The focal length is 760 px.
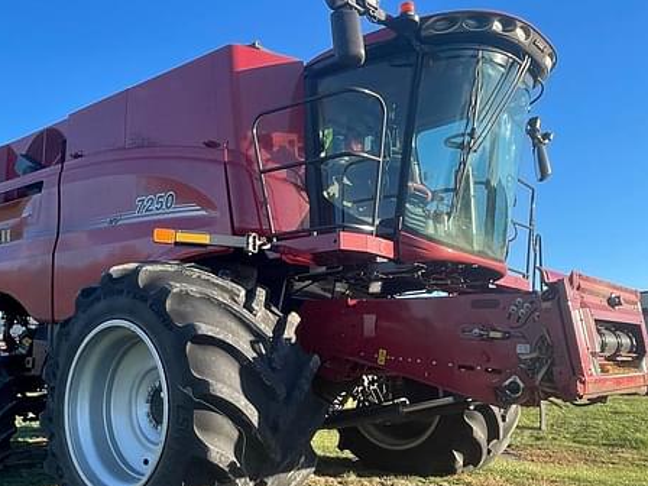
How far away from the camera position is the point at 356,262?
498cm

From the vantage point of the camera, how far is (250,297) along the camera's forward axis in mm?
4544

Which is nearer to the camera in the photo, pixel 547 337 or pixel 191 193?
pixel 547 337

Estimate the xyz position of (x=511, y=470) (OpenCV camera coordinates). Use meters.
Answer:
(1.57, 1.91, 6.35)

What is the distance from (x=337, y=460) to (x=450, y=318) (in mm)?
2920

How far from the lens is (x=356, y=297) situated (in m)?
5.85

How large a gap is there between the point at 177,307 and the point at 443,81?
2397mm

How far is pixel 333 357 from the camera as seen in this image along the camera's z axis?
489 centimetres

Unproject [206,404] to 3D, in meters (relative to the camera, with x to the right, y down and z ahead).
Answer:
(-0.57, 0.78, 3.61)

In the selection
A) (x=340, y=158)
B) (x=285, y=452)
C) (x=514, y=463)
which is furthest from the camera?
(x=514, y=463)

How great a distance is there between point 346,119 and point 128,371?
7.48ft

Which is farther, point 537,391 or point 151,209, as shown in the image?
point 151,209

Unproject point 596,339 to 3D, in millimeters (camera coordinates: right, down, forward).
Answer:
(1549, 549, 4375)

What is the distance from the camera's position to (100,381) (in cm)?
464

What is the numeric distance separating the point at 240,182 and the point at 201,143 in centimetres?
52

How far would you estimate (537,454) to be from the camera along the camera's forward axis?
828 cm

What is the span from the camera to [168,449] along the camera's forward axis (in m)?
3.66

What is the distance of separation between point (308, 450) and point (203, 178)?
2.10 meters

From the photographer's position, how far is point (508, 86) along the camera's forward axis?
533 cm

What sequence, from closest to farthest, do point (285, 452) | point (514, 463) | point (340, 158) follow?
1. point (285, 452)
2. point (340, 158)
3. point (514, 463)

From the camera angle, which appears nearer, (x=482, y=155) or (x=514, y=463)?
(x=482, y=155)

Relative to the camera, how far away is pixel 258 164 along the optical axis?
16.5 ft

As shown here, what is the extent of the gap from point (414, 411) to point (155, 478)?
6.61ft
